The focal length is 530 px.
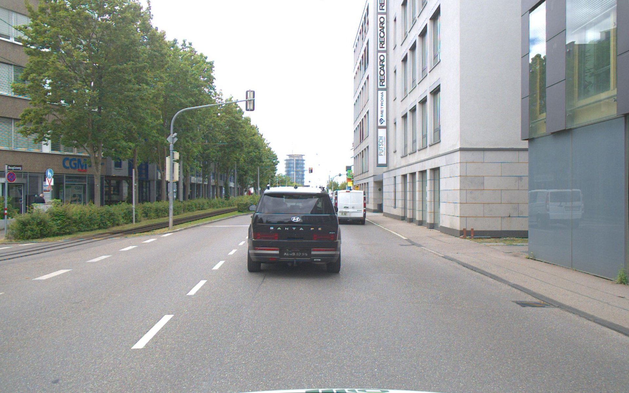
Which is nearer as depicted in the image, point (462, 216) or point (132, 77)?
point (462, 216)

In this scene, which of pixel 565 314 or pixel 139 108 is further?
pixel 139 108

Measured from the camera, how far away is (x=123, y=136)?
105ft

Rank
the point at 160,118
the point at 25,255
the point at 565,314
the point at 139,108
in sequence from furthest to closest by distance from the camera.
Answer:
the point at 160,118
the point at 139,108
the point at 25,255
the point at 565,314

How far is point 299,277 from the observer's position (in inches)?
403

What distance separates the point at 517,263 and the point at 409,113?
18734 mm

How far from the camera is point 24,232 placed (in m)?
21.0

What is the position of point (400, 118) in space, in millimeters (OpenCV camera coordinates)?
(5256, -4662, 34519)

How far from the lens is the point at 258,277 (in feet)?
32.8

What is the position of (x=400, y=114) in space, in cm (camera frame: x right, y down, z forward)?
(526, -486, 3432)

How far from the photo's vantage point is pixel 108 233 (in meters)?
25.2

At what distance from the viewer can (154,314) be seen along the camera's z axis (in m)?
7.04

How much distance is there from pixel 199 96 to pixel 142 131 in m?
8.66

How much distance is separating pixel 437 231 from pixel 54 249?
1532 centimetres

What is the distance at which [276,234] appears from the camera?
31.4 ft

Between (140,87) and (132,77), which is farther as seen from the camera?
(140,87)

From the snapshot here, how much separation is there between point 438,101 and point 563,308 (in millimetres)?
18978

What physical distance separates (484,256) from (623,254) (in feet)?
15.0

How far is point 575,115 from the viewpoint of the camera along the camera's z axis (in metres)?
11.8

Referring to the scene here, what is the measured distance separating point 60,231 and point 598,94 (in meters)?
20.7

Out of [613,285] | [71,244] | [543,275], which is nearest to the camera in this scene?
[613,285]

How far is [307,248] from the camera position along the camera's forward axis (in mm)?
9637

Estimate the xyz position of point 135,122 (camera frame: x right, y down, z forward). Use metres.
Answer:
(-11.98, -4.38, 34.50)
